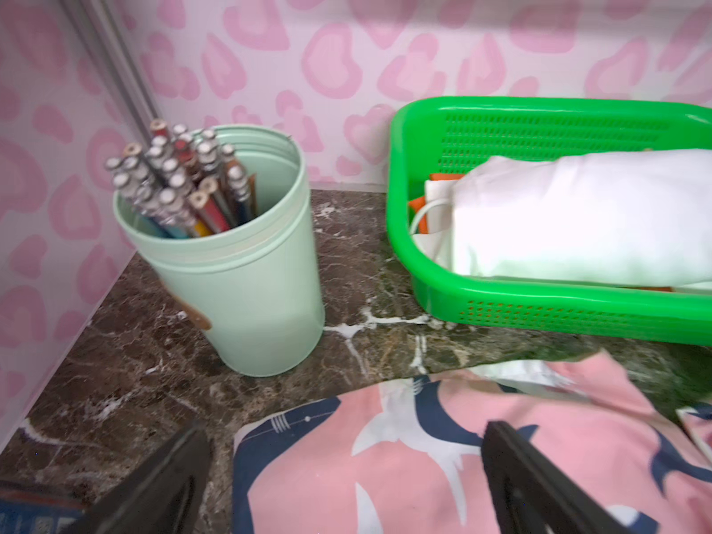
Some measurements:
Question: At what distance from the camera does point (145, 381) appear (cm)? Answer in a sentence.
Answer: In this image, the depth of point (145, 381) is roughly 25.6 cm.

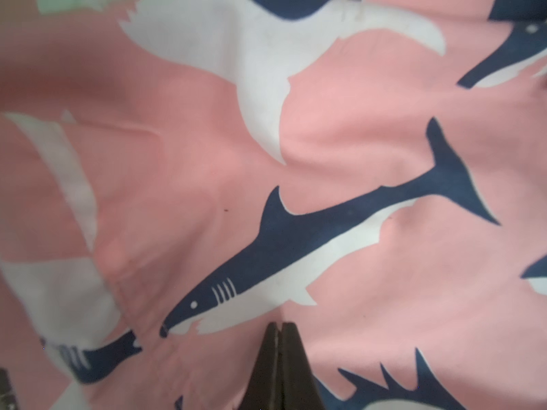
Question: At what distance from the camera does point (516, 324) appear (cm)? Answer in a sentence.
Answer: In this image, the depth of point (516, 324) is roughly 9.9 cm.

